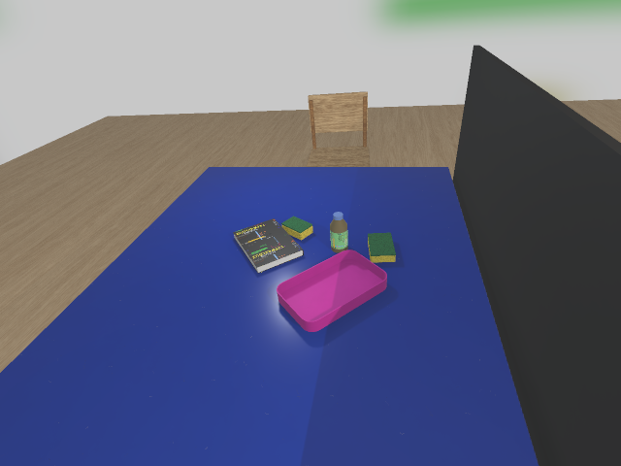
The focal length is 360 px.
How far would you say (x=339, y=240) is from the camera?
43.40 inches

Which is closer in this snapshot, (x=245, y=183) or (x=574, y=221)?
(x=574, y=221)

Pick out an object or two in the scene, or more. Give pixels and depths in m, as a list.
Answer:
- sponge [297,227]: 1.210 m
- book [267,245]: 1.160 m
- bottle [339,233]: 1.088 m

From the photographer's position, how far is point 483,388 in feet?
2.359

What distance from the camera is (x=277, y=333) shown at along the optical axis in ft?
2.891

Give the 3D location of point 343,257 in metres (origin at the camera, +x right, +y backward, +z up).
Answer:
(0.099, -1.086, -0.076)

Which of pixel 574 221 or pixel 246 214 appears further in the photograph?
pixel 246 214

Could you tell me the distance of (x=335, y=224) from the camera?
3.553 feet

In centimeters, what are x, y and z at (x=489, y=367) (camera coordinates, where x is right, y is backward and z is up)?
(38.2, -75.7, -28.6)

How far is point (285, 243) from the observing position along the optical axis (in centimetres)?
116.0

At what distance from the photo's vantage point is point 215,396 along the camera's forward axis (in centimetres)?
75.4

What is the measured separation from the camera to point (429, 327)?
0.857 metres

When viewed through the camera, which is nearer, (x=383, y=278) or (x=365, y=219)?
(x=383, y=278)

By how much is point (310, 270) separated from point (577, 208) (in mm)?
644

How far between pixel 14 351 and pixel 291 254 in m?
1.799

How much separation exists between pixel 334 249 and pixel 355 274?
130 mm

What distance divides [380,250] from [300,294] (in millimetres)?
281

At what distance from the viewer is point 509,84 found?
0.905m
